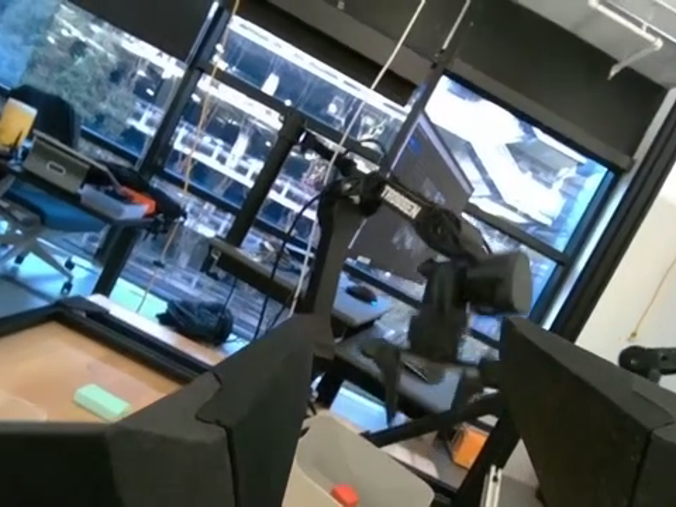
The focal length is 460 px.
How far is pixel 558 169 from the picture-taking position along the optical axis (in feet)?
11.472

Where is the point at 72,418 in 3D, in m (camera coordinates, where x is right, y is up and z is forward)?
(-0.312, -0.196, 0.550)

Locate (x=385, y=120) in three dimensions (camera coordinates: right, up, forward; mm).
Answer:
(360, 1002, 3427)

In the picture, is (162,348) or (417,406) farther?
(417,406)

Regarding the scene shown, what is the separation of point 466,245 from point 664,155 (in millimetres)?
380

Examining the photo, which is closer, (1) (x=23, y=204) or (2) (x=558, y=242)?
(1) (x=23, y=204)

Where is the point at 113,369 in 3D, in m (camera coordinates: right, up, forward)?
(-0.333, -0.173, 0.691)

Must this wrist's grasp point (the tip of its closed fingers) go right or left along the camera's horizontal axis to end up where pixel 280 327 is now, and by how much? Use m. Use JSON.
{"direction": "left", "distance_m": 0.029}

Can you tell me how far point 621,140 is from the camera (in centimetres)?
327.9

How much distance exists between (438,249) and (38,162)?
1951 mm

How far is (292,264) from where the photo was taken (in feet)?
4.510

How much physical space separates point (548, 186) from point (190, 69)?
9.431ft

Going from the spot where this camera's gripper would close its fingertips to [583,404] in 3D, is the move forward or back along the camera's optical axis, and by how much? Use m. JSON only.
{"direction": "back", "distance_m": 0.041}

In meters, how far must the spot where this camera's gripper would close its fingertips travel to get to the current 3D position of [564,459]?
0.043

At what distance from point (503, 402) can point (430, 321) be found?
11.58 inches

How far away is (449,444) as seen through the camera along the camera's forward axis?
303.8cm

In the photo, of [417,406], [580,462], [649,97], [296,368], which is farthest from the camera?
[649,97]

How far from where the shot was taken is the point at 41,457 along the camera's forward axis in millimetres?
37

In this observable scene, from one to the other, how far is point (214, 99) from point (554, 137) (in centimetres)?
259.5

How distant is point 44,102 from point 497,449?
316.8cm

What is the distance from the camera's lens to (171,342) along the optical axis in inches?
32.57

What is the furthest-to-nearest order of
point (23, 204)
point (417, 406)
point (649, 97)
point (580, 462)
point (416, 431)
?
point (649, 97) > point (23, 204) > point (417, 406) > point (416, 431) > point (580, 462)

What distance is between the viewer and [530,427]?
0.282ft

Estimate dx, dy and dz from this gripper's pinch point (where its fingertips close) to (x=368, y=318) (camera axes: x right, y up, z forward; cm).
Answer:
(7.6, -17.8, 126.1)

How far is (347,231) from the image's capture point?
0.782 metres

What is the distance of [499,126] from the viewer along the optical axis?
349.2 centimetres
